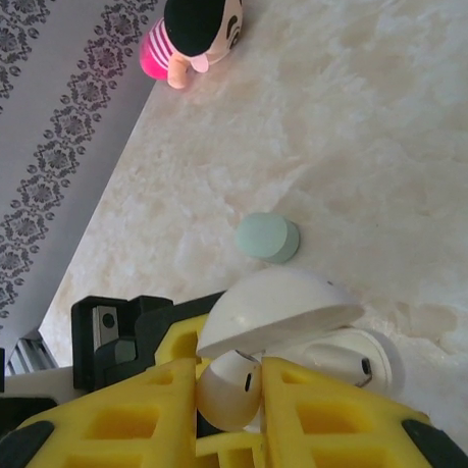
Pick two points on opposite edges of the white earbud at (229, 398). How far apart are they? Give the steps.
True size ≈ 1.7 cm
Opposite edges: (229, 351), (229, 430)
Size in the image = 430 − 351 = 79 px
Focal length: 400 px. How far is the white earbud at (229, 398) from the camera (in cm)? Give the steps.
Distance from the camera = focal length × true size / size in the image = 400 × 1.7 / 79 = 8.6 cm
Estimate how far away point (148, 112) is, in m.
0.626
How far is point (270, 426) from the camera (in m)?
0.066
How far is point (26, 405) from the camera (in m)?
0.104
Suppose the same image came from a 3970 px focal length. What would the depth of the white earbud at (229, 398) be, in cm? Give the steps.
Distance from the camera = focal length × true size / size in the image = 3970 × 1.7 / 79 = 85.4 cm
